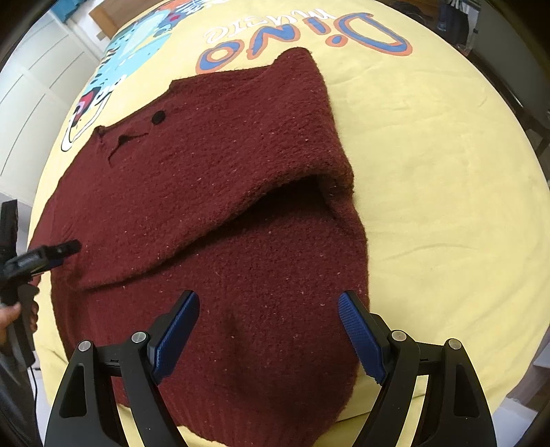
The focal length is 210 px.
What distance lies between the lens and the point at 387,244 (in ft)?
0.446

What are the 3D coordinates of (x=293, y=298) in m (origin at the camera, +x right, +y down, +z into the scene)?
(0.014, 0.042, 0.137)

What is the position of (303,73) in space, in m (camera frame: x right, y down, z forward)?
(0.029, -0.149, 0.153)

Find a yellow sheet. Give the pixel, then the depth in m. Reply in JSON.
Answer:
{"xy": [430, 154], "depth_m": 0.138}

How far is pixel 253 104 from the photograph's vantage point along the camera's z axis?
172 mm

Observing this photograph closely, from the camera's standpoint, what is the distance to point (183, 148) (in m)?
0.185

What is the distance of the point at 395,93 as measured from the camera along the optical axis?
0.509ft

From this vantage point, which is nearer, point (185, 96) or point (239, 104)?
point (239, 104)

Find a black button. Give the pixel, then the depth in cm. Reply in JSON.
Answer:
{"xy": [158, 118], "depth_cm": 20.6}

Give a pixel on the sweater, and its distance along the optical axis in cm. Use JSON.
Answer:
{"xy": [223, 165], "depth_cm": 16.5}

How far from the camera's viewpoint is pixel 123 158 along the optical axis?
0.697 feet

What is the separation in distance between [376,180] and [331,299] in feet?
0.312

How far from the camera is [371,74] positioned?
0.542 ft

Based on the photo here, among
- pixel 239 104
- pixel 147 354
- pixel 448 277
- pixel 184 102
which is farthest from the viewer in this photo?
pixel 184 102

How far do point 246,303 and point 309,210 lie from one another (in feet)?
0.256

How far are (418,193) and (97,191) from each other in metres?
0.365

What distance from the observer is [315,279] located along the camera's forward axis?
136 mm

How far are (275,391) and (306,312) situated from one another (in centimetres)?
6.8

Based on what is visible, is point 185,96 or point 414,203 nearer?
point 414,203

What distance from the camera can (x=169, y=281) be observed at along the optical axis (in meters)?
0.161
